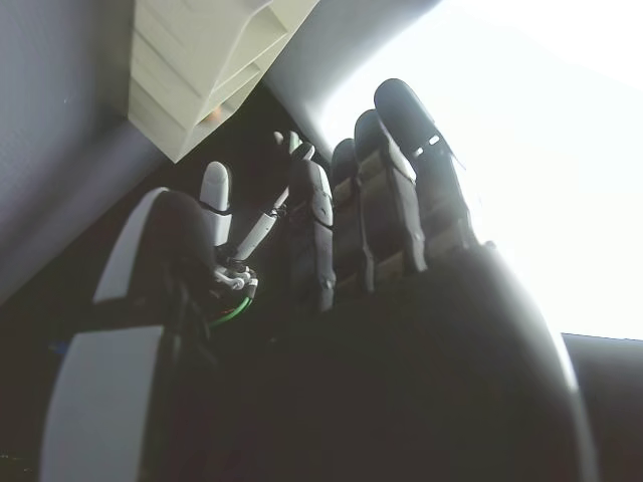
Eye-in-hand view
Is the gap between the camera and point (342, 84) smaller than 20 in? Return a boolean. false
In this picture, how far from the camera is point (325, 145) (inches)? 30.9 in
farther from camera: point (249, 50) or point (234, 125)? point (234, 125)
Camera-to-point (413, 72) range (inches)? 23.3 in
What's the camera's distance to point (358, 26) (inches)? 22.5 in
How far is point (249, 50) away from point (342, 84) (inches)? 15.4 in
